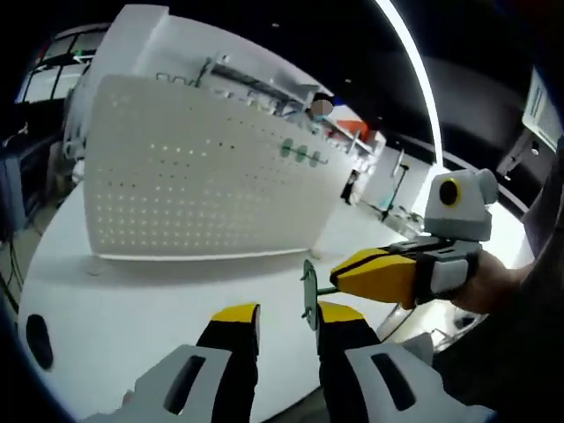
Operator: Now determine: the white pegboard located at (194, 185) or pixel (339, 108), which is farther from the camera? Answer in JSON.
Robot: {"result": "pixel (339, 108)"}
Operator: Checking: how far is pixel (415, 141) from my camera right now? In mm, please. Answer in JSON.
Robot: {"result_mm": 3849}
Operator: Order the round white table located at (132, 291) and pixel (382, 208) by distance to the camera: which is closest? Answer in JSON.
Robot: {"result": "round white table located at (132, 291)"}
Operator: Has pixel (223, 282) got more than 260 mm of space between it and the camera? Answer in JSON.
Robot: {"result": true}
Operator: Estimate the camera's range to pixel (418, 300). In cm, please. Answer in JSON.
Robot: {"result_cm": 9}
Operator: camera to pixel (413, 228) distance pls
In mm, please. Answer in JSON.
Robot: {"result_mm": 2848}
